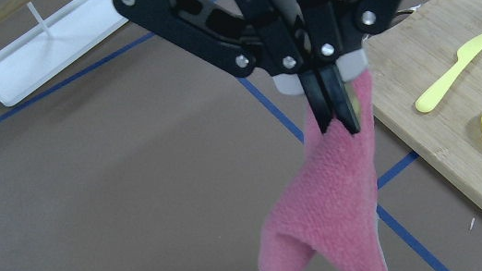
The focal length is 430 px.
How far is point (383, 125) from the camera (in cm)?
50.8
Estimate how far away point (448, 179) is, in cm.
46.1
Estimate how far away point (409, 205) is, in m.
0.451
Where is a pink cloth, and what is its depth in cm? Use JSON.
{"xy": [323, 214], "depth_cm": 18.0}
